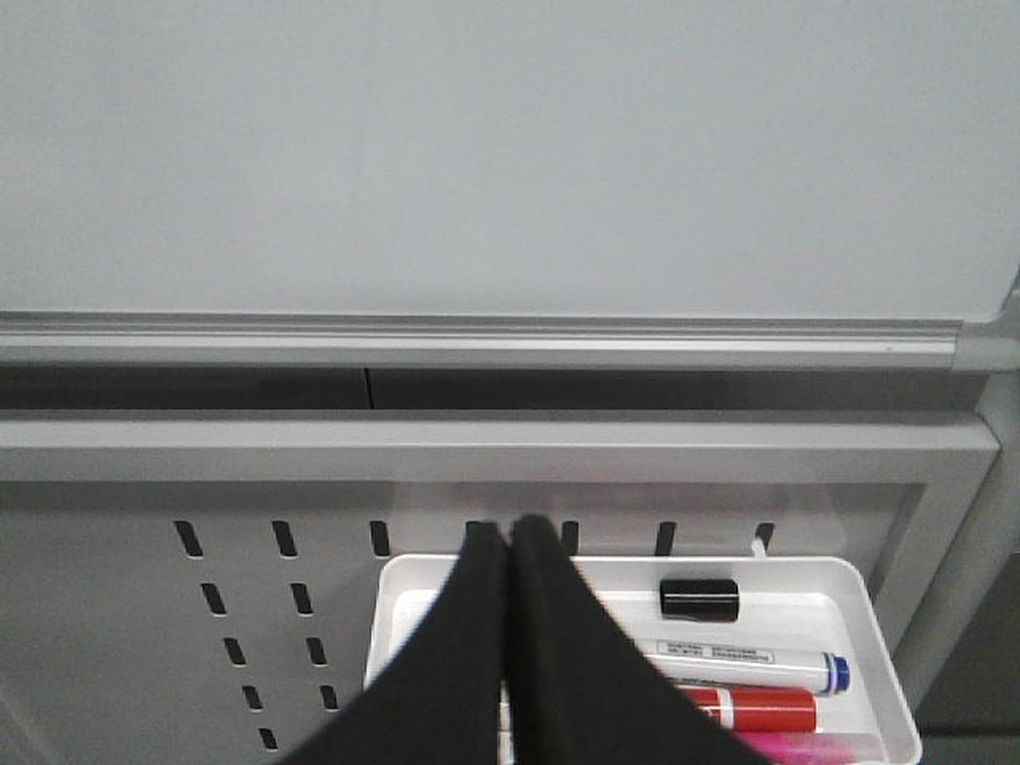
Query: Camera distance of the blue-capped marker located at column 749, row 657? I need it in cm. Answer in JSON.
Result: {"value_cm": 30.4}
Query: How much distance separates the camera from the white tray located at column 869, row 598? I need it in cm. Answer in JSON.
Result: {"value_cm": 31.1}
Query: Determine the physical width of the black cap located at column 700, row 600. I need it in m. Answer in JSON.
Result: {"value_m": 0.018}
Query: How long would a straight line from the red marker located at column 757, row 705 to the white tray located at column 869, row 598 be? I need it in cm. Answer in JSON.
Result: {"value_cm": 6.6}
